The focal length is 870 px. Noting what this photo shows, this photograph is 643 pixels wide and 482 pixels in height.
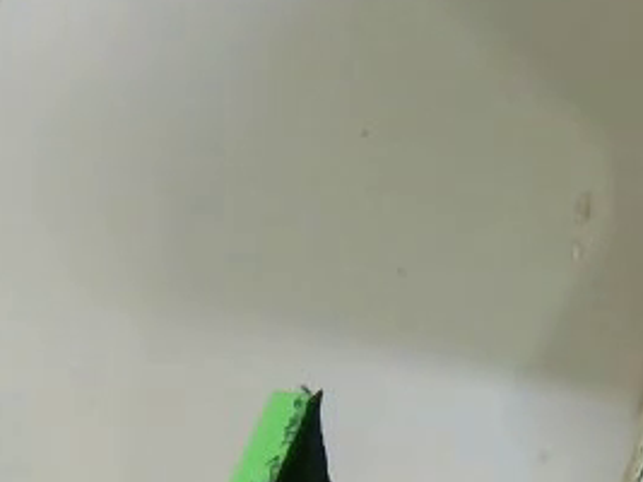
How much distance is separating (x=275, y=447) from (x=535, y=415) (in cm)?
17.5

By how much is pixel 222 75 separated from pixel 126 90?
0.097ft

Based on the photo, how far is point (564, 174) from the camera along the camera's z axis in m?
0.26

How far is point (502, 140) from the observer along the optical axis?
10.13 inches

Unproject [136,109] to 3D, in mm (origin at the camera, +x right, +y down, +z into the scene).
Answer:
(-56, -38, 255)

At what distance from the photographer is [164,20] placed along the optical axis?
247 mm

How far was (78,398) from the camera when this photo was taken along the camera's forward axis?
0.29 metres

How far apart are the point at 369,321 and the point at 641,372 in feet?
0.32

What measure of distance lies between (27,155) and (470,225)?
0.456ft

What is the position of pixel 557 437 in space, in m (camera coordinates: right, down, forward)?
(0.080, 0.069, 0.290)

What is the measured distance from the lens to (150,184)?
10.34 inches

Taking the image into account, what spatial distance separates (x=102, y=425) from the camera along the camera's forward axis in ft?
0.95

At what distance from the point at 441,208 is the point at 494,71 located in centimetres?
4.5

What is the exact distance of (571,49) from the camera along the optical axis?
24.8 cm

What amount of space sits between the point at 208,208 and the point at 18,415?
103 millimetres

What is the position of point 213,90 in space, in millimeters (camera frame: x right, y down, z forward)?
(-33, -44, 253)

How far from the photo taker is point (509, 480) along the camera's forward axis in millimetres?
295

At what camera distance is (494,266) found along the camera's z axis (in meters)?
0.27
